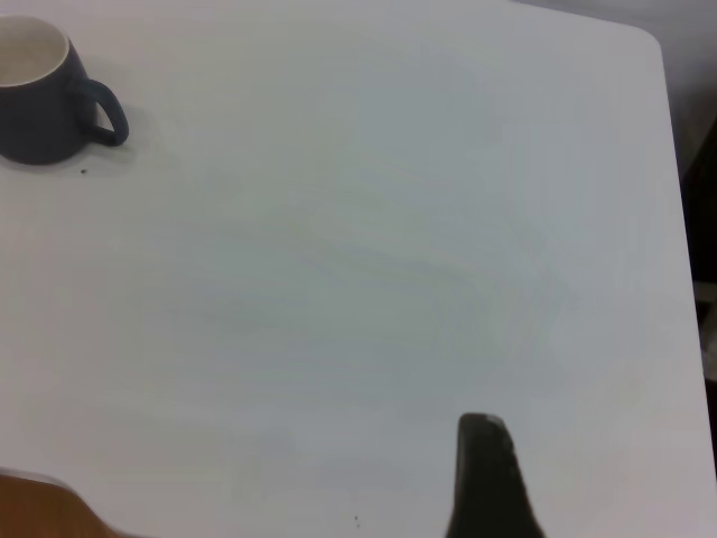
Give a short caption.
Mostly empty pale table, seen from a gripper

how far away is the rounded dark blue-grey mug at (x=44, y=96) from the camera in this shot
507 mm

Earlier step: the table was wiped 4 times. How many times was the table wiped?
4 times

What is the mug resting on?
The mug is resting on a pale tabletop.

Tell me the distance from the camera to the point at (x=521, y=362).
520 mm

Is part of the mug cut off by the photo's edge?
Yes, at the left edge.

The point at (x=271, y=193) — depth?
578 mm

